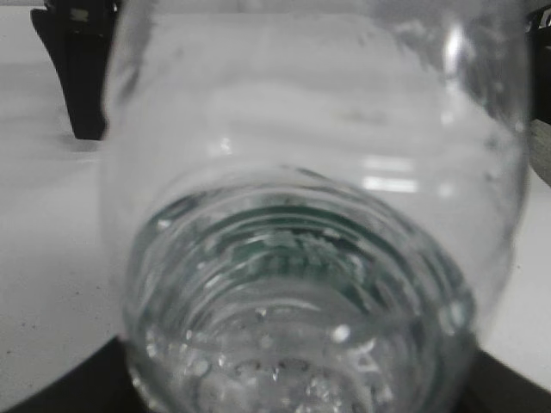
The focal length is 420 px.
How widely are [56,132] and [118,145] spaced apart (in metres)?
0.04

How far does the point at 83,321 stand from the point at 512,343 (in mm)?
177

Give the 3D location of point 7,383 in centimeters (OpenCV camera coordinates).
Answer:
(-9.6, 6.8, 15.2)

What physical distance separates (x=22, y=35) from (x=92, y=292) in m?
0.37

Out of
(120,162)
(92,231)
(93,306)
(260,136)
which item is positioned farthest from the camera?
(260,136)

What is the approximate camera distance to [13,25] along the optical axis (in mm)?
463

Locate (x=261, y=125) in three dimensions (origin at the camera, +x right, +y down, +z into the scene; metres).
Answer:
(-0.011, -0.052, 0.330)

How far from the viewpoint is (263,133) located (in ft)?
1.06

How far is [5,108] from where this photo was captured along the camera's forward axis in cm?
31.3

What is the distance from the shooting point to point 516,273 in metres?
0.21

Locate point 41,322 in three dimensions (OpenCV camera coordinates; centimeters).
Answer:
(-9.5, 5.3, 17.3)

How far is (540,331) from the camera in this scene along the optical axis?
0.18 metres

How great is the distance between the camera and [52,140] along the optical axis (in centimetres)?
28.1

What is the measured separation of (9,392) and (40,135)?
18.5cm

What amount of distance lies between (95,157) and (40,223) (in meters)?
0.06

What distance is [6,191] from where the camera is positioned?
237mm

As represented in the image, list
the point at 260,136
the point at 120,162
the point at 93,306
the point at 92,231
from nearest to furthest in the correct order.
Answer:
1. the point at 93,306
2. the point at 92,231
3. the point at 120,162
4. the point at 260,136

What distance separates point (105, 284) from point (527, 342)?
0.598ft

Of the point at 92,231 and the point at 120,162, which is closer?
the point at 92,231

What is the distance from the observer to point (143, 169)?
0.27 meters

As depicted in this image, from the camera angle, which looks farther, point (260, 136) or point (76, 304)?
point (260, 136)

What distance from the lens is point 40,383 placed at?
0.15 metres
